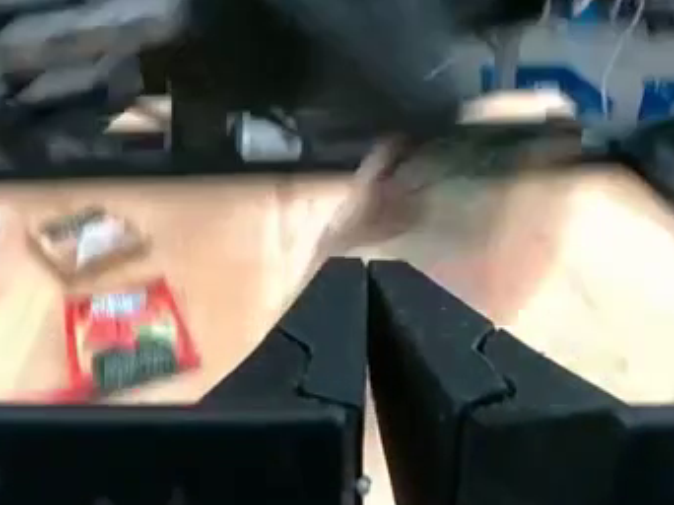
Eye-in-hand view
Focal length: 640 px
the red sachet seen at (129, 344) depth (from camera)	34.2 centimetres
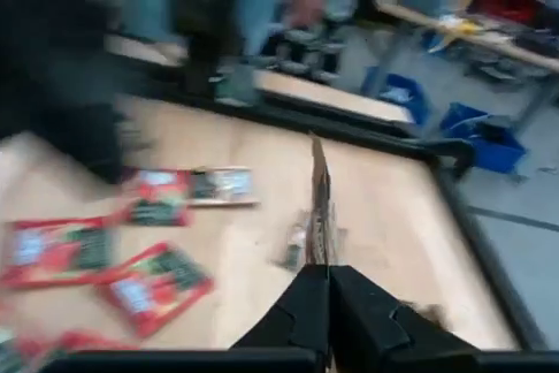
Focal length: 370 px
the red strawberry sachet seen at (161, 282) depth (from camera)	30.1 centimetres
